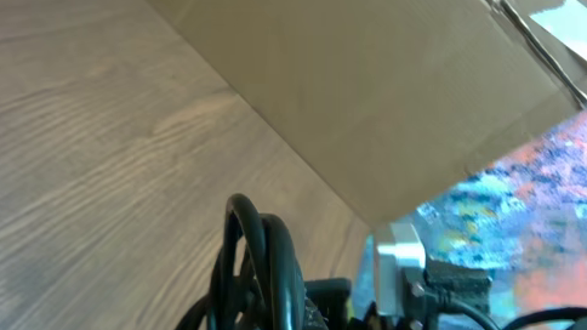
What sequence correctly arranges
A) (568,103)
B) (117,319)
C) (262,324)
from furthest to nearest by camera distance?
(568,103), (117,319), (262,324)

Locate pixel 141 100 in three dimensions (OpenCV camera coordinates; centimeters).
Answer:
(-24.1, -10.2, 62.2)

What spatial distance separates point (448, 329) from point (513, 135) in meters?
0.508

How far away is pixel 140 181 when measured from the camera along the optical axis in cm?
53.1

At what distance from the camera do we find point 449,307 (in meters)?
0.193

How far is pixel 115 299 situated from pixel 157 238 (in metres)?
0.095

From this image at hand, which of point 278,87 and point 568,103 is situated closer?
point 568,103

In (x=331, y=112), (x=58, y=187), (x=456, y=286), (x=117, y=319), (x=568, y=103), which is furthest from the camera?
(x=331, y=112)

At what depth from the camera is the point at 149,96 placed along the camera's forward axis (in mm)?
640

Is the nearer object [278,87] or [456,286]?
[456,286]

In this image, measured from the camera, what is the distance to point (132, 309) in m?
0.426

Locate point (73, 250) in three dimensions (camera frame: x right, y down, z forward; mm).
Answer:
(-240, 93, 422)

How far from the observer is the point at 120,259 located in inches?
17.77

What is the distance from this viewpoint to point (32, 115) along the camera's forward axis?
481 mm

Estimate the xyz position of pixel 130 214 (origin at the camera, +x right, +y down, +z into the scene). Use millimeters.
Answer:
(-206, 62, 493)

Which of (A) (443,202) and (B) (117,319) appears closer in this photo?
(B) (117,319)

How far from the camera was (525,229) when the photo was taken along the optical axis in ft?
2.483

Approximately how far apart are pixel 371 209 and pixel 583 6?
0.483 meters

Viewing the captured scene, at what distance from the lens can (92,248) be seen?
0.437m

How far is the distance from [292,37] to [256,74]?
0.353ft

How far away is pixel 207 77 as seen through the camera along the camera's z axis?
77.7 centimetres

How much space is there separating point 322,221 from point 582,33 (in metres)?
0.505

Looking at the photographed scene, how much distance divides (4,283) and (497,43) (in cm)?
71.1
